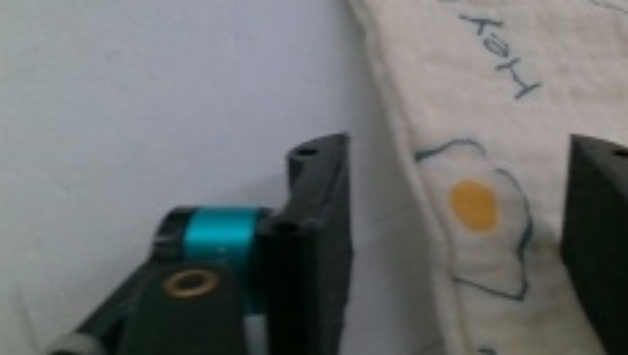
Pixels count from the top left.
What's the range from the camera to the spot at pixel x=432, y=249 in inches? 3.8
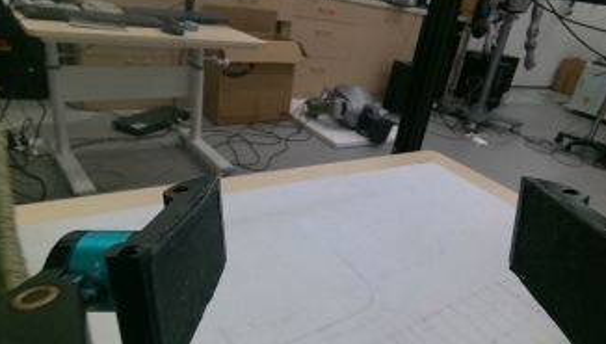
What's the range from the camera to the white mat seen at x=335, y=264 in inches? 15.8
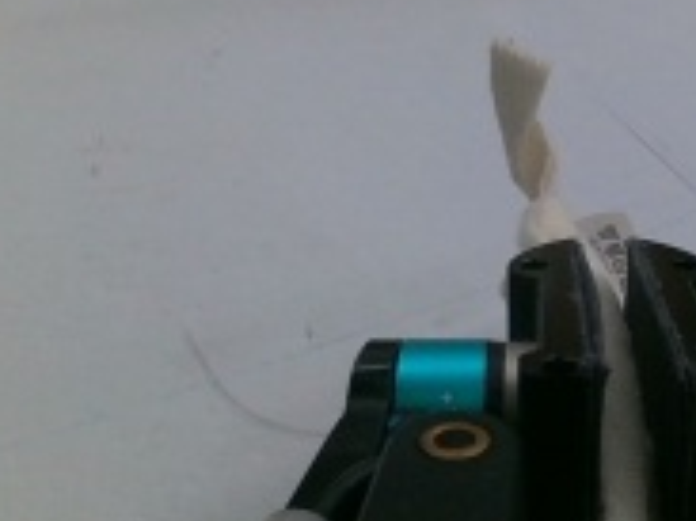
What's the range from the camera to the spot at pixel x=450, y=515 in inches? 2.4
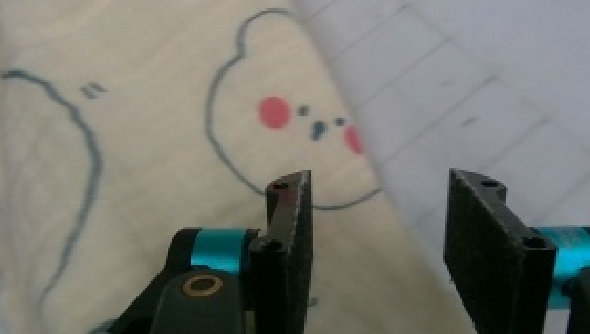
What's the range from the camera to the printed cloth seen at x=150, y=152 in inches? 5.2
